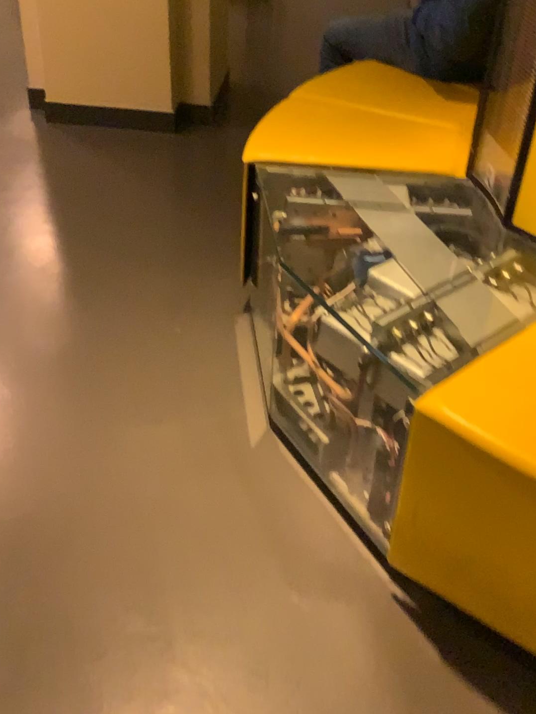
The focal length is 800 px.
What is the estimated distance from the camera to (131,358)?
2.18 m

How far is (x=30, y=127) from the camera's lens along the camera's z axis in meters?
3.42

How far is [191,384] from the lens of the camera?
2115 millimetres

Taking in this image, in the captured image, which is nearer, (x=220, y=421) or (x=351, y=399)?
(x=351, y=399)

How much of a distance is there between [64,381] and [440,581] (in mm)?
1106

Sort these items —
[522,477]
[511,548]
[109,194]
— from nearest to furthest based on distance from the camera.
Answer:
[522,477]
[511,548]
[109,194]

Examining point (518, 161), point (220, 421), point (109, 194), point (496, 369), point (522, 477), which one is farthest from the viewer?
point (109, 194)

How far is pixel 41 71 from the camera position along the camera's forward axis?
3.34 meters

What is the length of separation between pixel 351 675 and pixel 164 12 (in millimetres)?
2595

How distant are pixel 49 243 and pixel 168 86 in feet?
3.37

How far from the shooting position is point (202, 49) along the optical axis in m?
3.25

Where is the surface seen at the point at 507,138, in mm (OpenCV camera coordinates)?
(581, -528, 1880)

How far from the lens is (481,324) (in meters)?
1.58

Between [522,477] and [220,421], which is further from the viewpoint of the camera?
[220,421]

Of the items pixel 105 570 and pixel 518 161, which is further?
pixel 518 161

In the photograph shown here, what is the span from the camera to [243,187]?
222 centimetres

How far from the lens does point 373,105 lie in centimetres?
244

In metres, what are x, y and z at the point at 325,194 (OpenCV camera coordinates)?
(0.15, -0.41, 2.00)

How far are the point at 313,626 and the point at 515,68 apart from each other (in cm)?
130

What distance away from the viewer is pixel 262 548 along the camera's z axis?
66.8 inches

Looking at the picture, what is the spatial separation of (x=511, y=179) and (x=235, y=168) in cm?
154

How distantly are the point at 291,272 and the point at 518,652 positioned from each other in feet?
3.11

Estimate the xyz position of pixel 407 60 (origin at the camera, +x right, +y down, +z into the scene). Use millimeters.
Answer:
(468, -998, 2611)
